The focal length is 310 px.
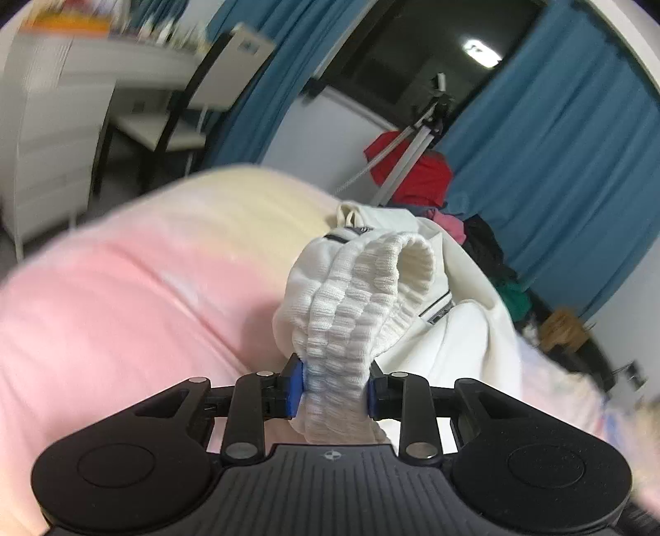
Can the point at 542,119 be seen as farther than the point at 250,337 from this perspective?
Yes

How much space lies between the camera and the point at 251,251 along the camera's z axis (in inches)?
14.39

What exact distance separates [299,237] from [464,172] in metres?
1.439

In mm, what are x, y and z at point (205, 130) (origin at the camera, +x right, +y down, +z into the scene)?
(-748, -946, 1579)

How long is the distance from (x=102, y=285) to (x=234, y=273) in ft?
0.470

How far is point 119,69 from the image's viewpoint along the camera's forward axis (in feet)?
2.192

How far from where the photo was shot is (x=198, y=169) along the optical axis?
140.3cm

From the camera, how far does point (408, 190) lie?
53.38 inches

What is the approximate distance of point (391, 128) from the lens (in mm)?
1574

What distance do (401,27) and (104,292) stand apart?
6.848 ft

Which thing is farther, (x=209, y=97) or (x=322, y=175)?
(x=322, y=175)

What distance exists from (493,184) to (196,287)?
68.64 inches

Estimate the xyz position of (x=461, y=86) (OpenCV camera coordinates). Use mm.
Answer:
(793, -1205, 1433)

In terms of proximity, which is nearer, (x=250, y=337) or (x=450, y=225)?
(x=250, y=337)

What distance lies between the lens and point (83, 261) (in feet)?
0.664

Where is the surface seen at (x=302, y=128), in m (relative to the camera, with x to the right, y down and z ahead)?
(-0.160, -0.962, 1.684)

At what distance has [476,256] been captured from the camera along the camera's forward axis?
1422 mm

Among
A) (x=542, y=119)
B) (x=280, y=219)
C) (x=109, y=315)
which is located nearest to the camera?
(x=109, y=315)

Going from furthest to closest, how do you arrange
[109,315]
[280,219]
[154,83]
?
[154,83] > [280,219] > [109,315]

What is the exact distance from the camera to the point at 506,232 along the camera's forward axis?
162.1 cm

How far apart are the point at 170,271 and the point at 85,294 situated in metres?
0.090

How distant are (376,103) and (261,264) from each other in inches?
65.61

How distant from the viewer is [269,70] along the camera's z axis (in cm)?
145.2
